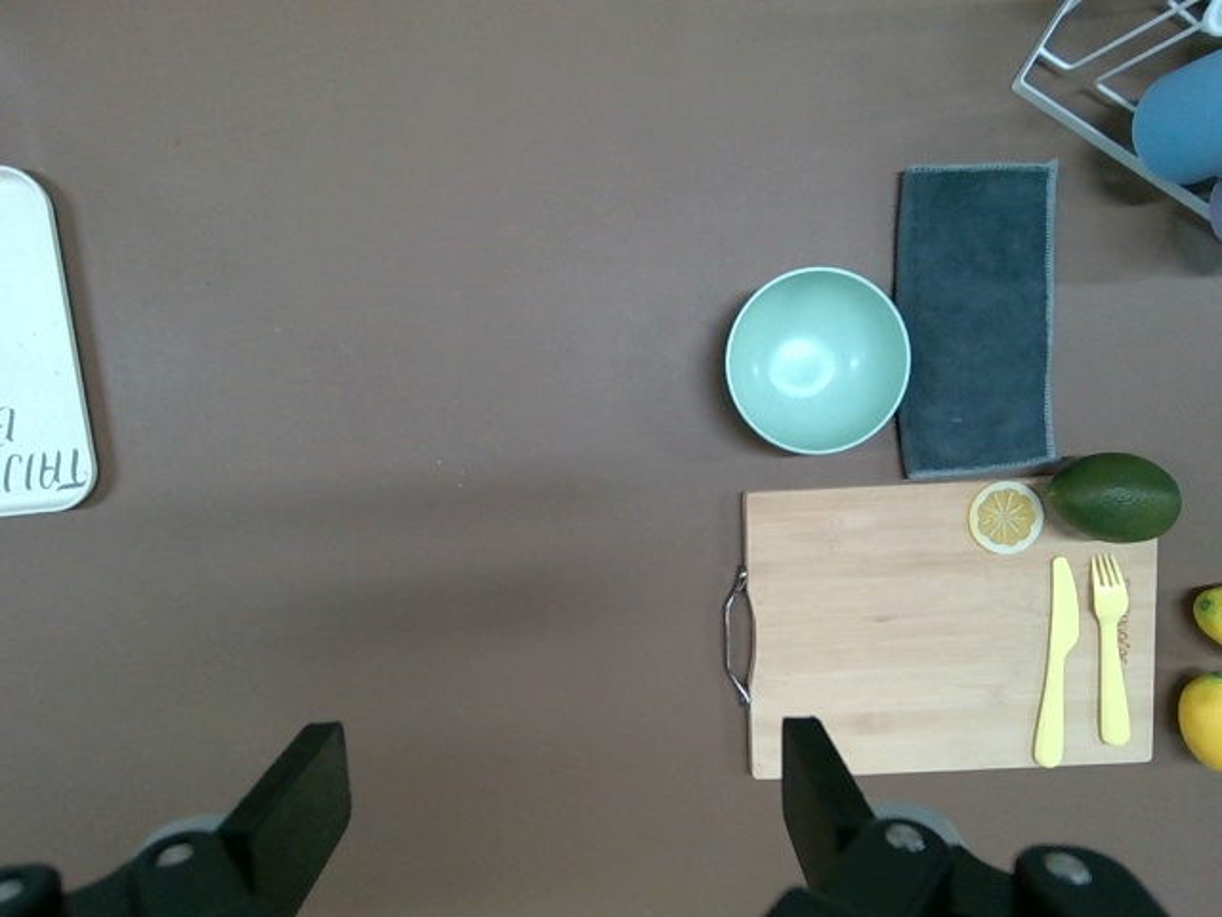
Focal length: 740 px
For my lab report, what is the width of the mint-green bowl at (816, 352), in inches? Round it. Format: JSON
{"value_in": 5}
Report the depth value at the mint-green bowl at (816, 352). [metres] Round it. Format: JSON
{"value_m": 0.57}
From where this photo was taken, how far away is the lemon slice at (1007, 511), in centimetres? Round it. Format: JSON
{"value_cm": 58}
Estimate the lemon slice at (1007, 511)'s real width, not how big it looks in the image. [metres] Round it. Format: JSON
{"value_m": 0.06}
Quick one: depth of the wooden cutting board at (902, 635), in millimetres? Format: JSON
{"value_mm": 589}
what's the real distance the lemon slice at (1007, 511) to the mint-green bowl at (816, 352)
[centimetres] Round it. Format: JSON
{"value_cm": 20}
